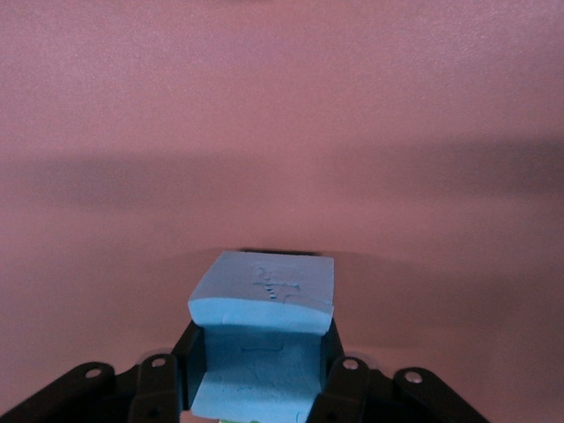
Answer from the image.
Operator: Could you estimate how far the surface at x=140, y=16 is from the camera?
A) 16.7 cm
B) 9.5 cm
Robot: A
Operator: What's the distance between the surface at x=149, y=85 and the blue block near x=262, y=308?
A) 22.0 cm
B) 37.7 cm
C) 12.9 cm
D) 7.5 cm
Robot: C
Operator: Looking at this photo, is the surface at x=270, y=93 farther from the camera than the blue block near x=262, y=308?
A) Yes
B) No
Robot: A
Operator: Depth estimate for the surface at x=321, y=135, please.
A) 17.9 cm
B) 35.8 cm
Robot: A
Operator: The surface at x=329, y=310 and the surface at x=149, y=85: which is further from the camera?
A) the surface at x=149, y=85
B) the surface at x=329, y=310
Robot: A
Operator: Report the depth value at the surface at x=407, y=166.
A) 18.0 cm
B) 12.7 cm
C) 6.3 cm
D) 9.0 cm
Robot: A
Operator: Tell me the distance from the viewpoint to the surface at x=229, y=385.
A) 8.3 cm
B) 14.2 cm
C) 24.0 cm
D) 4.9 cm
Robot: B
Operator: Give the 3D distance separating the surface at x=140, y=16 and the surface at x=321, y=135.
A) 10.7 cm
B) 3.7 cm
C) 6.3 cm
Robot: A
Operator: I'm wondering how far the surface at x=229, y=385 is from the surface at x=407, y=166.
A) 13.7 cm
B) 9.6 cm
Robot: A
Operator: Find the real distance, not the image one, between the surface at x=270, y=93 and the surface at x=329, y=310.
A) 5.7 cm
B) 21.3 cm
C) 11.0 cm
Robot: C
